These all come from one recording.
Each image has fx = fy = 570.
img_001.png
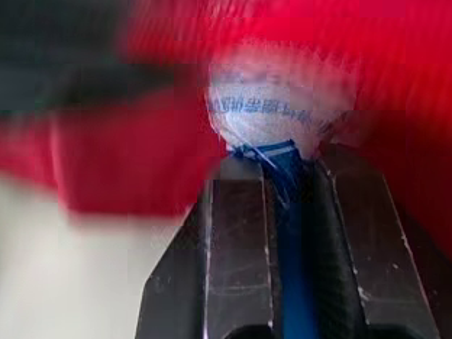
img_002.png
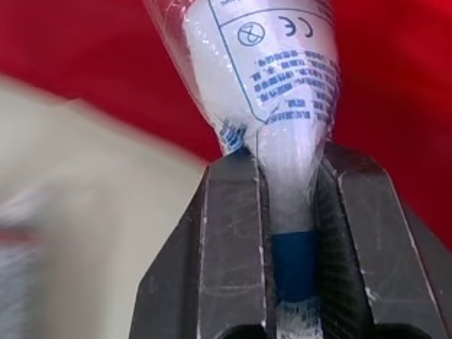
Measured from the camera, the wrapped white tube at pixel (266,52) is 9 cm away.
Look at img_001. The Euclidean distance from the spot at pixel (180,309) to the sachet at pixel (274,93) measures 4 cm.
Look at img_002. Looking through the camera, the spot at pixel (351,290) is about 6 cm away.
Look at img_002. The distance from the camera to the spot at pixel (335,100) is 9 cm.
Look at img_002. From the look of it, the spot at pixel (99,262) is 15 cm from the camera.
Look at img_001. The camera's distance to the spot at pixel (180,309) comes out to 6 cm.
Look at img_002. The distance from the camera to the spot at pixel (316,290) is 8 cm.
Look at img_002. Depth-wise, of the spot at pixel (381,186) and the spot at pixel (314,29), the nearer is the spot at pixel (381,186).
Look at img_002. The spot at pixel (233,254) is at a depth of 6 cm.
